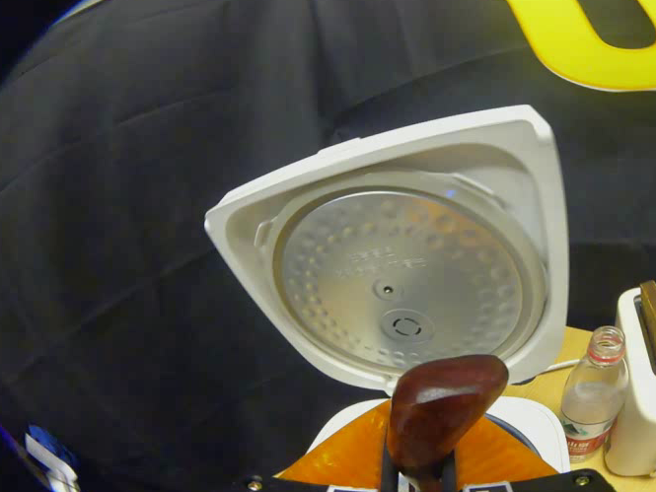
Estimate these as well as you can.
the point at (527, 326) z distance from camera ... 17.6 cm
camera distance the cooker at pixel (412, 243) minus the spoon at pixel (432, 413) ... 11.5 cm
the point at (241, 372) distance from viewpoint ... 104.9 cm
the point at (641, 375) depth (from camera) ... 13.6 cm
the point at (292, 290) compared to the point at (224, 476), nearer ... the point at (292, 290)
the point at (308, 199)-the point at (473, 165) closer to camera ... the point at (473, 165)
true distance the point at (527, 326) to the cooker at pixel (412, 243) ... 10.5 cm
the point at (308, 199) → the point at (292, 290) length ... 8.1 cm
